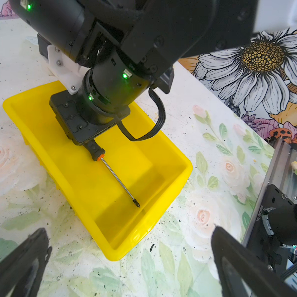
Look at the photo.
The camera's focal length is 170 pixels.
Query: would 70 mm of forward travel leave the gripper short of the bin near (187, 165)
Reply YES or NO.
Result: YES.
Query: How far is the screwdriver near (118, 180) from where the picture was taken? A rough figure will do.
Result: The camera is 293 mm from the screwdriver near (118, 180).
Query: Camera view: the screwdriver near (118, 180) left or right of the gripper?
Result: Left, no doubt.
